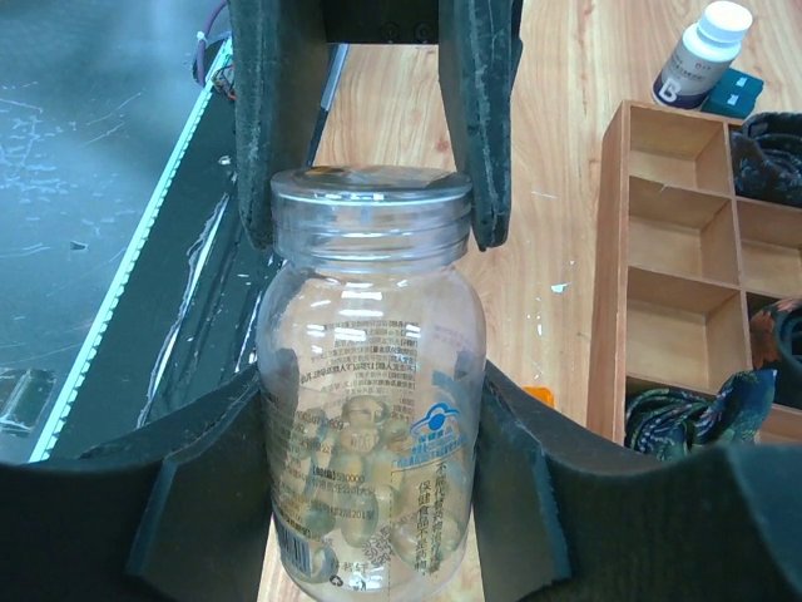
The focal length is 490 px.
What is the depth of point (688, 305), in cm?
37.5
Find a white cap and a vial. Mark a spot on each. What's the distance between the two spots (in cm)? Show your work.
White cap: pixel (724, 21), depth ≈ 41.2 cm
Vial: pixel (706, 50), depth ≈ 42.8 cm
Offset across the image ≈ 1.8 cm
Depth offset = 42.8 − 41.2 = 1.6 cm
Distance = √(offset across the image² + depth offset²) = √(1.8² + 1.6²) = 2.4 cm
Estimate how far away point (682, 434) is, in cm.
28.2
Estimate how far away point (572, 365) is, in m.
0.366
